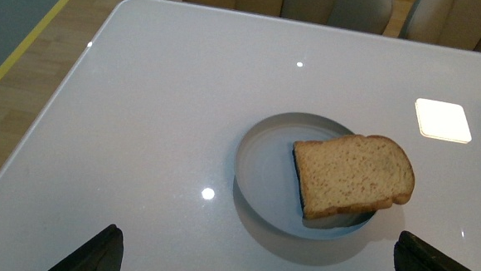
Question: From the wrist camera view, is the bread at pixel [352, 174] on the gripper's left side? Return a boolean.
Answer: False

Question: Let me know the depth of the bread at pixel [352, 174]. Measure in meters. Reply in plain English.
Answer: 0.430 metres from the camera.

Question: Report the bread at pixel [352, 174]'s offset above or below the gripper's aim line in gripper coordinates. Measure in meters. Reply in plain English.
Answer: Move the gripper 0.152 metres down.

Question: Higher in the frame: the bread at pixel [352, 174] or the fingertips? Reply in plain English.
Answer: In the frame, the bread at pixel [352, 174] appears higher than the fingertips.

